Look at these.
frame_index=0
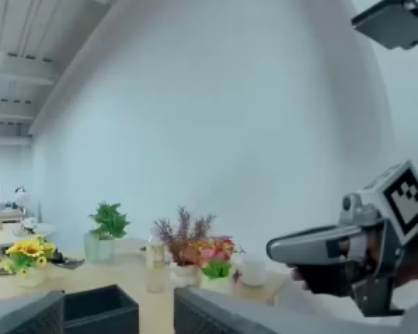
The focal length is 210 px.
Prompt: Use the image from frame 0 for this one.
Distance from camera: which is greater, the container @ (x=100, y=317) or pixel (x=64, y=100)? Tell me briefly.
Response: I'd go with pixel (x=64, y=100).

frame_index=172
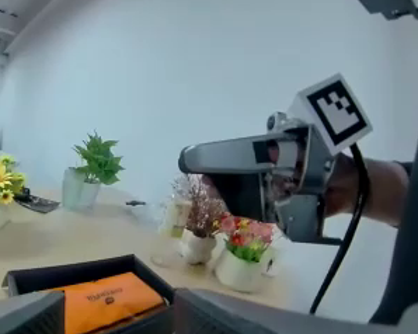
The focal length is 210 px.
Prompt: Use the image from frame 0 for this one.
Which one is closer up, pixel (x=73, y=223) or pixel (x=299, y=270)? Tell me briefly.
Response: Pixel (x=299, y=270) sits closer.

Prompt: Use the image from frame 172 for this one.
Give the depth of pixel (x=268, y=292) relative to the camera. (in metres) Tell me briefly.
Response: About 0.53 metres.

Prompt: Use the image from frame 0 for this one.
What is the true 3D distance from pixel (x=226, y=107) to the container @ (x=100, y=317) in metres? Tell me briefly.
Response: Around 1.05 metres.

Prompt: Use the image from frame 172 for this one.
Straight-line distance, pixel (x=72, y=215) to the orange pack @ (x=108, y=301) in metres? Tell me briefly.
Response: roughly 0.50 metres

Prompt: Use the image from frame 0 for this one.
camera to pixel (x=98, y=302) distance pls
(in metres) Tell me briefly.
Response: Close to 0.42 metres.

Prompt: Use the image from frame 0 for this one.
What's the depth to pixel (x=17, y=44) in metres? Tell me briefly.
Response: Pixel (x=17, y=44) sits about 1.94 metres away.

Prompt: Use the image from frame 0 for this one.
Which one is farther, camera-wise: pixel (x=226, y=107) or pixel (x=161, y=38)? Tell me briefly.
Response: Pixel (x=161, y=38) is deeper.

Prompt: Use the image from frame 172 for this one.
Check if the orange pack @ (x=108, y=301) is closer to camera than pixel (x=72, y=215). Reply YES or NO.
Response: YES

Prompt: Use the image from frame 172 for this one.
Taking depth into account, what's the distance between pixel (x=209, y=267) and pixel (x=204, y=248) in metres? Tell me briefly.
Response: ~0.06 metres

